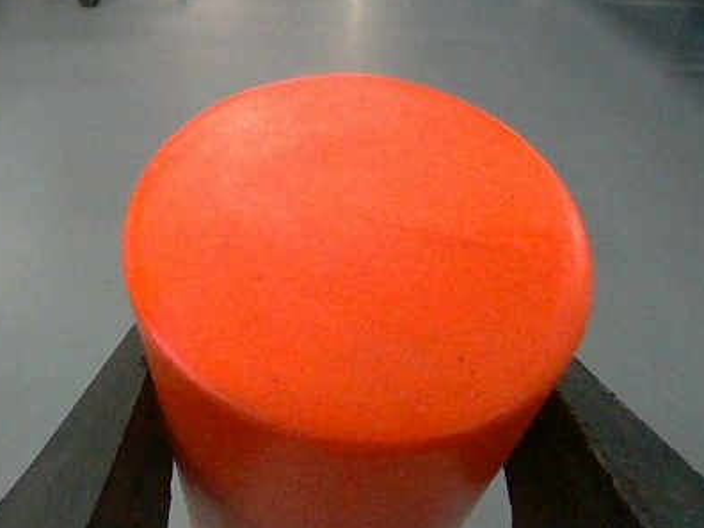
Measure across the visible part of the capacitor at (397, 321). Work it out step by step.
Physical span ≈ 4.2 cm
Endpoints: (155, 387), (591, 269)
Span in pixels = √((591 - 155)² + (387 - 269)²) = 452 px
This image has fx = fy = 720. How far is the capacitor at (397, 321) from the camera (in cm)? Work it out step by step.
Depth = focal length × physical span / span in pixels = 720 × 4.2 / 452 = 6.7 cm
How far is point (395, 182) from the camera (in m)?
0.070
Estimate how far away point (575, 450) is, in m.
0.072
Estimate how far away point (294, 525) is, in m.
0.072
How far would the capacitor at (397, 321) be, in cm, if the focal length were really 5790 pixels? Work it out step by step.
Depth = focal length × physical span / span in pixels = 5790 × 4.2 / 452 = 53.8 cm
